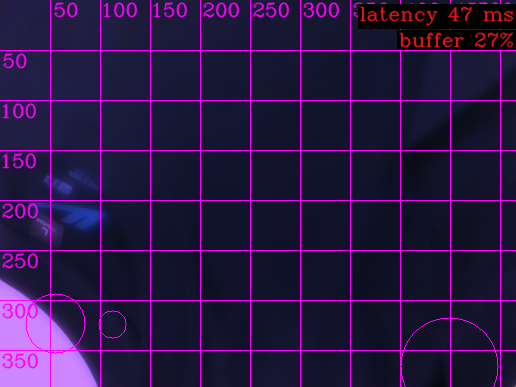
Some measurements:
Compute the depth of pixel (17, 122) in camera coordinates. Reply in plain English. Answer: Roughly 11.8 in.
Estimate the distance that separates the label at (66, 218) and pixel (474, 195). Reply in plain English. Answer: It's about 6.9 in.
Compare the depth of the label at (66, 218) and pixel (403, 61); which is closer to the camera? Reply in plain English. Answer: pixel (403, 61)
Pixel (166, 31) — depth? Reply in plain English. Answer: The camera is 10.6 in from pixel (166, 31).
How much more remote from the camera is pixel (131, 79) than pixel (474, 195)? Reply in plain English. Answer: Pixel (131, 79) sits 2.8 in further back.
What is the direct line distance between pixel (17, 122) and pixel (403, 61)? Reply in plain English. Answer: My estimate is 7.5 in.
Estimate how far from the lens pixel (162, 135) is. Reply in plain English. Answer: 10.2 in.
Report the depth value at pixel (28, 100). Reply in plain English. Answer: It's 11.7 in away.
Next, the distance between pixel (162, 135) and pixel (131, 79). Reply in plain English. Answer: That's roughly 1.3 in.
